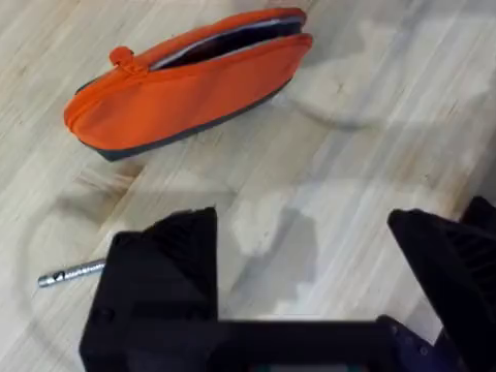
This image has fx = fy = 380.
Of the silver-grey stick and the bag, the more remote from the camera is the silver-grey stick.
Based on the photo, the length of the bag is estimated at 21.8 cm.
